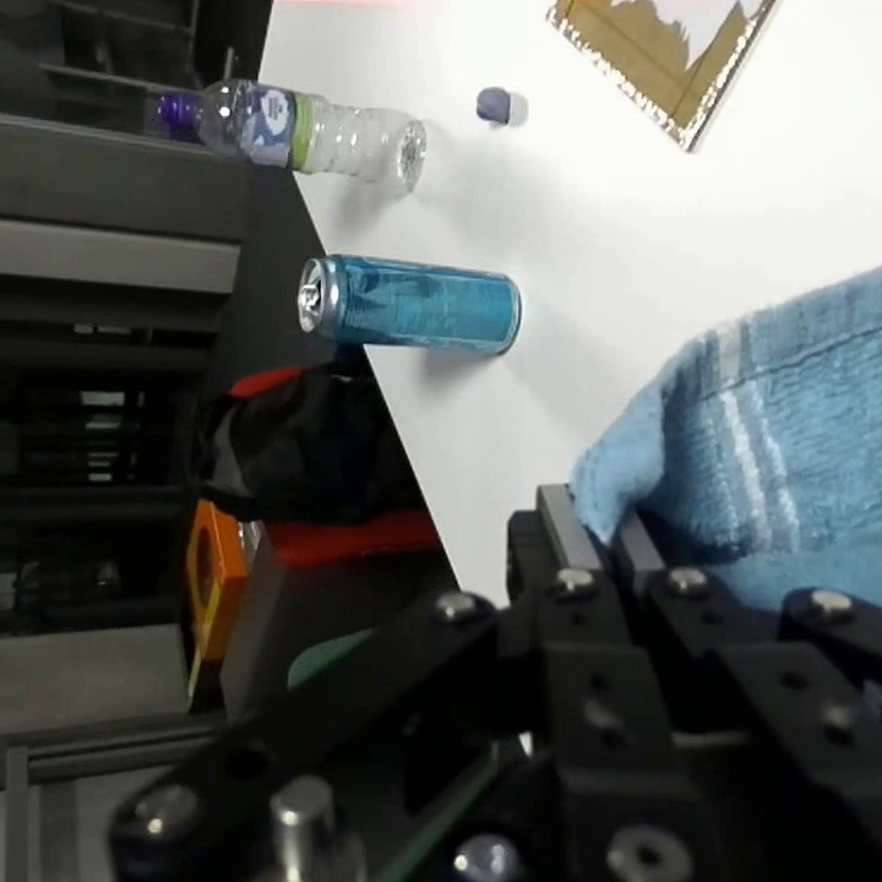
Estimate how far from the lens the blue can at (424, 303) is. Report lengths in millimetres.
621 millimetres
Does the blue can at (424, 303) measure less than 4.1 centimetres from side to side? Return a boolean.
false
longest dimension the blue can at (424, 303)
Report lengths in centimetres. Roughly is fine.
17 centimetres
